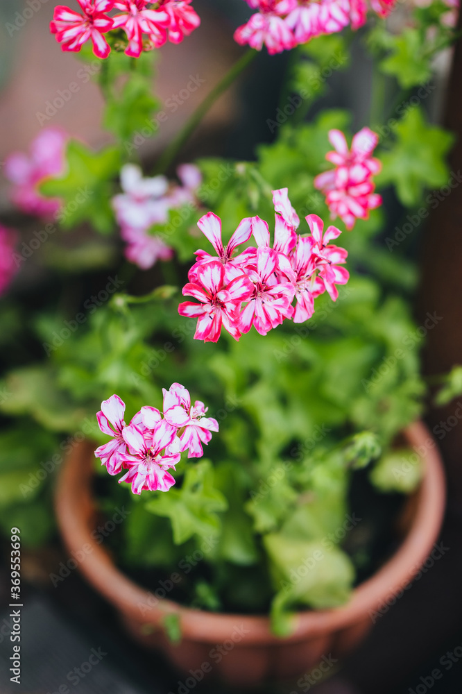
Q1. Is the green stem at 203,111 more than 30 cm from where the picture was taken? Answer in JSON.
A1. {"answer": true}

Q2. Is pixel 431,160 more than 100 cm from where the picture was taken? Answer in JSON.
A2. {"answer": false}

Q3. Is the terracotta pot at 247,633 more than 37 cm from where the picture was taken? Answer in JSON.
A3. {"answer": true}

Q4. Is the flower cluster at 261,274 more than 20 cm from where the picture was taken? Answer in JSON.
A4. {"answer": true}

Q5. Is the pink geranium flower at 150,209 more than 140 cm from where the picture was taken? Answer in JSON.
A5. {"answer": false}

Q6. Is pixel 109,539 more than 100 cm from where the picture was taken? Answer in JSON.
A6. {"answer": false}

